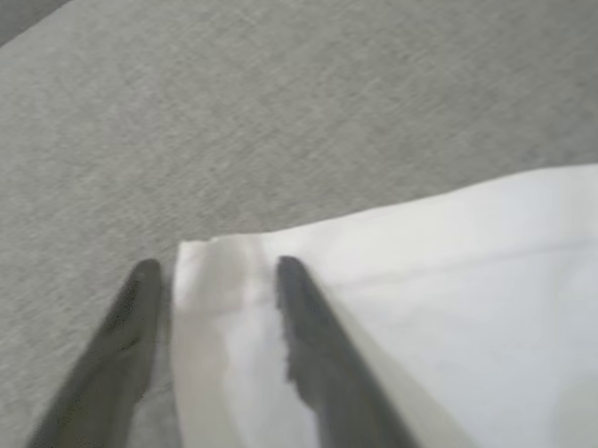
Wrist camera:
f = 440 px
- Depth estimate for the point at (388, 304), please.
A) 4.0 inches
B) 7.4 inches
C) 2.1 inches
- A)
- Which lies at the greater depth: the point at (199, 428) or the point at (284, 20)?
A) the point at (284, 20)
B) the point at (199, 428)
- A)
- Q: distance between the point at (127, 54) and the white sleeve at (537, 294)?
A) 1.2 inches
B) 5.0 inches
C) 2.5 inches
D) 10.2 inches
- B)
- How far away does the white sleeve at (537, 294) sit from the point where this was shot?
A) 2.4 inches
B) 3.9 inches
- B)
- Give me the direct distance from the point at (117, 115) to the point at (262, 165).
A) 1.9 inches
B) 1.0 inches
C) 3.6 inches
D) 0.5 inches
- A)
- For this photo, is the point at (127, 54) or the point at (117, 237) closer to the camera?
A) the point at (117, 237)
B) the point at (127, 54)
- A)
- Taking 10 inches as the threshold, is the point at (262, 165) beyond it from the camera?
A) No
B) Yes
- A)
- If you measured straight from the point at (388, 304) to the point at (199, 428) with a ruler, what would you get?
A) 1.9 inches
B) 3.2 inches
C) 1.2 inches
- A)
